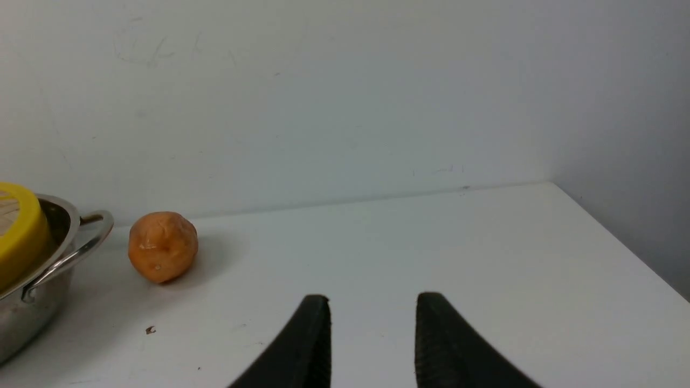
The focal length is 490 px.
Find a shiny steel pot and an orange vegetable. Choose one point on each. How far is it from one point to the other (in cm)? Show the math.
Shiny steel pot: pixel (32, 299), depth ≈ 37.2 cm
Orange vegetable: pixel (164, 240), depth ≈ 44.3 cm
Gap across the image ≈ 8.2 cm
Depth gap = 44.3 − 37.2 = 7.1 cm
Distance = √(gap across the image² + depth gap²) = √(8.2² + 7.1²) = 10.8 cm
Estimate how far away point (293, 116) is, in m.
0.55
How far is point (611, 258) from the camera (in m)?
0.47
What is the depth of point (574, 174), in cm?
61.2
